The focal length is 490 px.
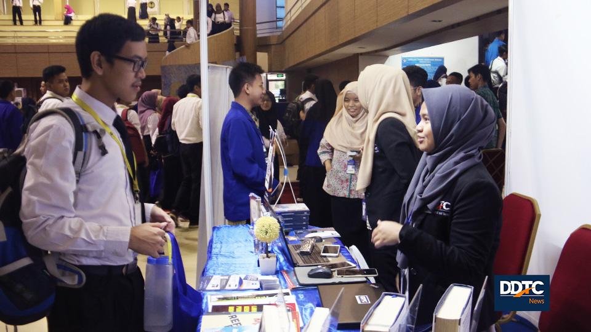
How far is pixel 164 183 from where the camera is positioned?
6.23 m

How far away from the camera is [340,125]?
3475 millimetres

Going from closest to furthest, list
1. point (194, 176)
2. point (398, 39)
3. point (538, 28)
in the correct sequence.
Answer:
1. point (538, 28)
2. point (194, 176)
3. point (398, 39)

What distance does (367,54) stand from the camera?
8.86 metres

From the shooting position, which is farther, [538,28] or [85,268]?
[538,28]

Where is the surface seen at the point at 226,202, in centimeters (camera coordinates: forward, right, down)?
(308, -43, 23)

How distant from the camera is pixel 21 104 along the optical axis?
6617 millimetres

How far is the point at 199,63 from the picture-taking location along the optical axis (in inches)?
500

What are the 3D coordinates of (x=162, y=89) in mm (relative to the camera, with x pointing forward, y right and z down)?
(12812, -3449, -1993)

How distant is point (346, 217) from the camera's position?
3.29m

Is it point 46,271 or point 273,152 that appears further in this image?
point 273,152

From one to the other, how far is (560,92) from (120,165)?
211 cm

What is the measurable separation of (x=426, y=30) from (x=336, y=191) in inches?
136

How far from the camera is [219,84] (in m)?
3.78

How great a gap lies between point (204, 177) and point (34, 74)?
15.1 meters

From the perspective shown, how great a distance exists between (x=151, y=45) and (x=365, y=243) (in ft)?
47.3

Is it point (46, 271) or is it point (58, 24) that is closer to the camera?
point (46, 271)

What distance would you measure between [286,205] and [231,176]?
1.39 ft

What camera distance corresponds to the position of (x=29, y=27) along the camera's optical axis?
16.7 m

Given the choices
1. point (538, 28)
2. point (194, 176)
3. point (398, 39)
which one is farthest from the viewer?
point (398, 39)

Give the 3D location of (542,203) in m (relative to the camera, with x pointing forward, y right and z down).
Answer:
(2.64, 1.32, 0.20)

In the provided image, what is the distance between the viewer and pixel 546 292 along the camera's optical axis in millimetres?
1602

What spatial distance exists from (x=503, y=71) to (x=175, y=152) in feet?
12.7
